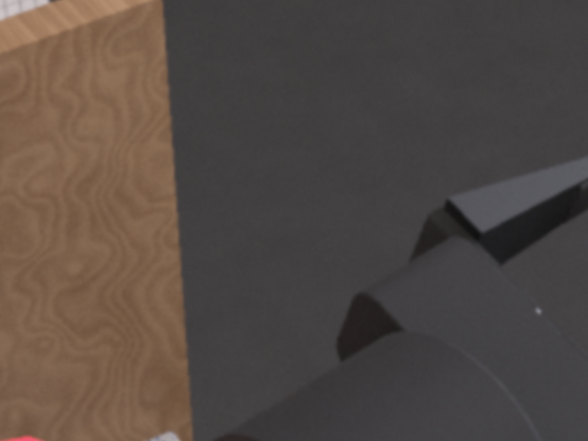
Prompt: What's the distance to the spot at column 308, row 211 from the camera position? Answer in m. Round it. Answer in a sentence.
Response: Measured from the camera, the spot at column 308, row 211 is 2.5 metres away.

Prompt: From the viewpoint of this shot, is the spot at column 290, row 116 under 6.6 metres away? Yes or no?
Response: yes

Prompt: Estimate the distance between the camera and the spot at column 202, row 148. Answer in m. Round it. Answer in a sentence.
Response: In this image, the depth of the spot at column 202, row 148 is roughly 2.6 metres.

Prompt: What distance separates the spot at column 353, row 26 from the camera? Answer in m. Round it. Answer in a sentence.
Response: The estimated depth of the spot at column 353, row 26 from the camera is 2.8 metres.

Prompt: How far is the spot at column 353, row 26 located from the spot at column 290, row 116? Answer in m. Round it. Reply in plain English.
Response: Straight-line distance, the spot at column 353, row 26 to the spot at column 290, row 116: 0.2 metres.

